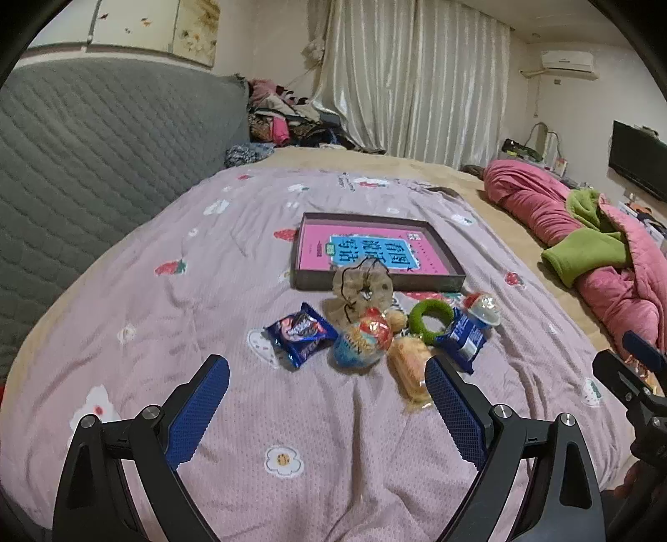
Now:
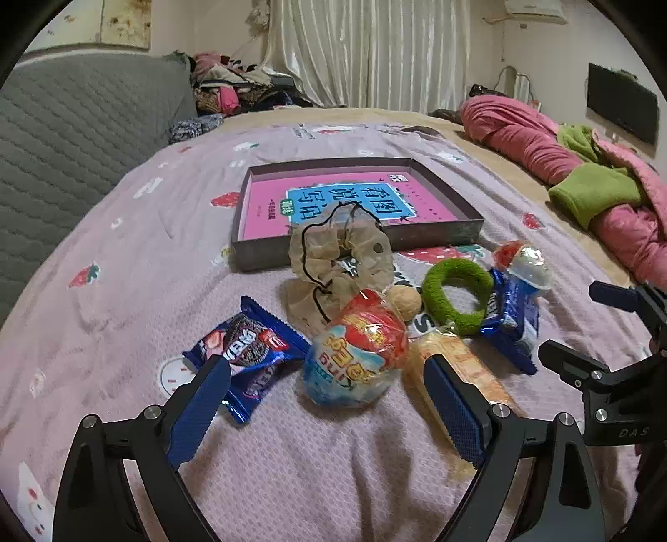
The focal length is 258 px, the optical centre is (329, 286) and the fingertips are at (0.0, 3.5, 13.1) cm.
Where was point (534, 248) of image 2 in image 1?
[492, 298]
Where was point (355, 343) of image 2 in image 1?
[364, 330]
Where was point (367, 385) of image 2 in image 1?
[367, 352]
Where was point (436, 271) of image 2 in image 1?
[420, 305]
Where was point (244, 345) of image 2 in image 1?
[303, 327]
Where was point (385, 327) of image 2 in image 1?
[380, 325]
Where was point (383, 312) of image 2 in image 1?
[381, 319]
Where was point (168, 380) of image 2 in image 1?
[253, 341]
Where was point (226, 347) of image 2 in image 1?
[293, 326]
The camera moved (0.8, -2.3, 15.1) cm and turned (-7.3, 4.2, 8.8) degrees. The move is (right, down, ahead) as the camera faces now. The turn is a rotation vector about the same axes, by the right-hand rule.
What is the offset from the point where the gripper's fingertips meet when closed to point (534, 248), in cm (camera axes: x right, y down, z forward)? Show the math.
Same point in image 1: (492, 298)
Lens distortion: too large to triangulate
Estimated depth ≈ 19.5 cm
Right of the camera ≈ 20.4 cm
Down from the camera ≈ -3.7 cm
From the fingertips = (right, down, depth) - fingertips = (20.4, -3.7, 19.5) - (0.0, 3.5, 13.1) = (20.4, -7.2, 6.4) cm
Would closing now pinch that exact spot? no
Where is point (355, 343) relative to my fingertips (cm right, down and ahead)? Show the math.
Same point in image 1: (364, 330)
Lens distortion: small
With the camera's turn undone = (364, 330) rotated by (7.3, -4.2, -8.8) degrees = (348, 292)
Shift in y = 292 - 343 = -51 px
Pixels from centre = 292 - 286 = 6 px
Depth = (focal length * move down - pixels from centre * move ahead) / shift = (258 * (-2.3) - 6 * 15.1) / (-51) = (-593.4 - 90.6) / (-51) = -684 / (-51) = 13.4 cm
Right of the camera = (x - centre x) * depth / focal length = (355 - 329) * 13.4 / 258 = 1.4 cm
Down from the camera = (y - centre y) * depth / focal length = (343 - 286) * 13.4 / 258 = 3.0 cm
From the fingertips = (right, down, depth) - fingertips = (1.4, 3.0, 13.4) - (0.0, 3.5, 13.1) = (1.4, -0.5, 0.3) cm
Would closing now pinch that exact spot? yes
